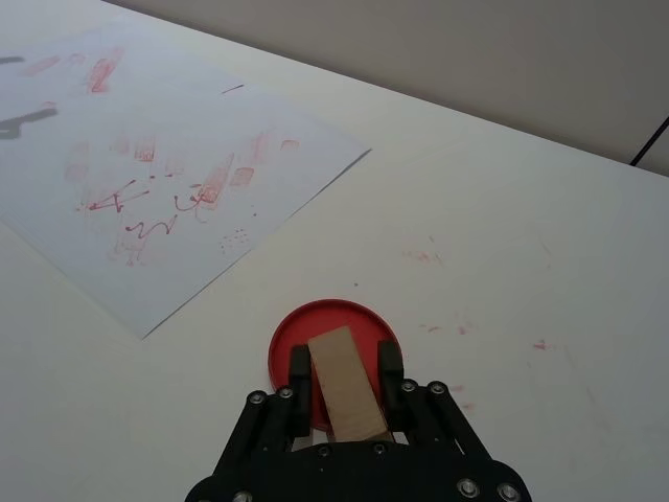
<question>Is pixel [100, 393] nearer the camera than pixel [398, 377], or is it the reverse?
[a] pixel [100, 393] [b] pixel [398, 377]</question>
<answer>[b]</answer>
<question>I want to know how far pixel [215, 145] is from the camera.
[a] 67 millimetres [b] 111 millimetres [c] 184 millimetres [d] 303 millimetres</question>
<answer>[d]</answer>
<question>what is distance of pixel [591, 108] to the camera
[a] 212 millimetres [b] 573 millimetres [c] 349 millimetres [d] 129 millimetres</question>
<answer>[c]</answer>
<question>what depth is pixel [384, 351] at
[a] 47 millimetres [b] 72 millimetres [c] 109 millimetres [d] 165 millimetres</question>
<answer>[d]</answer>
